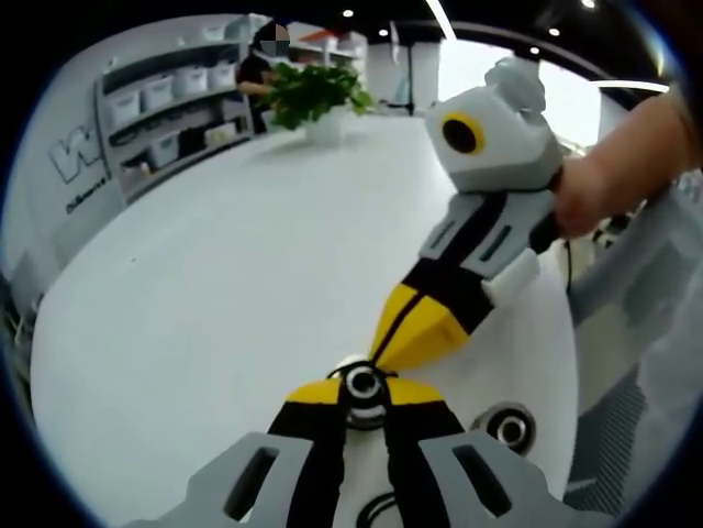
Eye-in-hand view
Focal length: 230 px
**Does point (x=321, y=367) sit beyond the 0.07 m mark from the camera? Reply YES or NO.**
YES

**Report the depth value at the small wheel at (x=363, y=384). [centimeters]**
12.2 cm.

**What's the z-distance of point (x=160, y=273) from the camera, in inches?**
Depth: 9.1 in.

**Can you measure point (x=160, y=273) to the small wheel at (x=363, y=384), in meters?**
roughly 0.298 m

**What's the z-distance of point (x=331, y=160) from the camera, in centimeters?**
51.4 cm or so.

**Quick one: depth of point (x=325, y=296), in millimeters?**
Approximately 199 mm.

